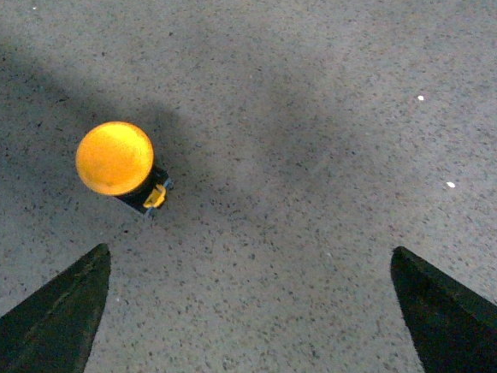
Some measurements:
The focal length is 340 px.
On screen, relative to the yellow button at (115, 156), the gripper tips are lower.
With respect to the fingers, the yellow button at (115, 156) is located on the left.
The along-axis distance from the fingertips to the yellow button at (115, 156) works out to 7.6 centimeters.
